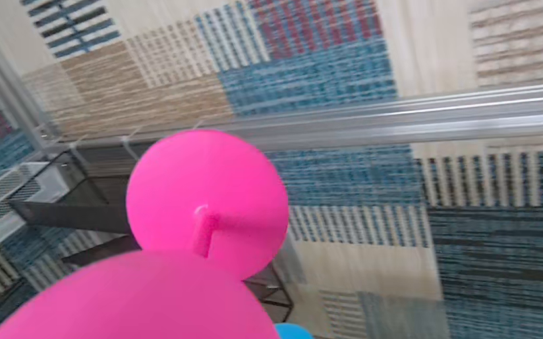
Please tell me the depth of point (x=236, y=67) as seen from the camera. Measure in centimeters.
53.4 centimeters, roughly.
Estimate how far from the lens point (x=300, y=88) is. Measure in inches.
Point (x=300, y=88) sits about 20.0 inches away.
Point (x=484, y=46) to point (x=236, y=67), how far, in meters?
Just about 0.266 meters.
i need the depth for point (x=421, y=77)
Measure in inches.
Depth: 16.8 inches.
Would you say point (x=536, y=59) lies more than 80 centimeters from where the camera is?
No
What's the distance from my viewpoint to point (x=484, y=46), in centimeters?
Depth: 38.4 centimeters.
